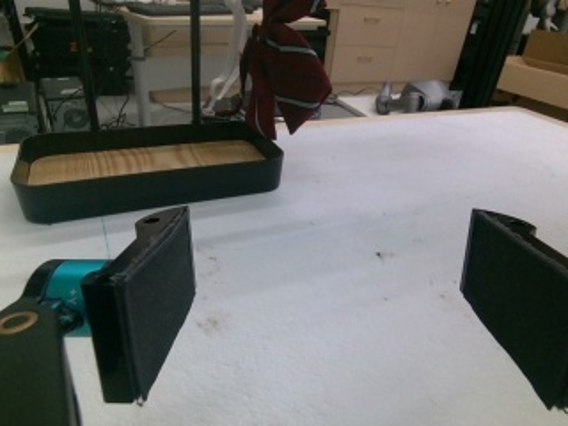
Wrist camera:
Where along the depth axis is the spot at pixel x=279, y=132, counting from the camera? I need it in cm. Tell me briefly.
Approximately 46.5 cm.
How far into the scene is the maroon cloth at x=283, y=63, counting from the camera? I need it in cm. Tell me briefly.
Depth: 31.2 cm.
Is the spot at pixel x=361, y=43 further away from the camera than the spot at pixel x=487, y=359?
Yep.
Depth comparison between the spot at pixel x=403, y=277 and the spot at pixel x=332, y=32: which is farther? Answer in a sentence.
The spot at pixel x=332, y=32 is deeper.
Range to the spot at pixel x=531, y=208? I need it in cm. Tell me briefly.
Depth: 35.2 cm.
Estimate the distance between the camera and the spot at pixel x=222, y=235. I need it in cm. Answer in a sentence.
It's about 28.0 cm away.
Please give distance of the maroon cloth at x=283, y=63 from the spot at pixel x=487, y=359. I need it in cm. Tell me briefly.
Straight line: 25.3 cm.
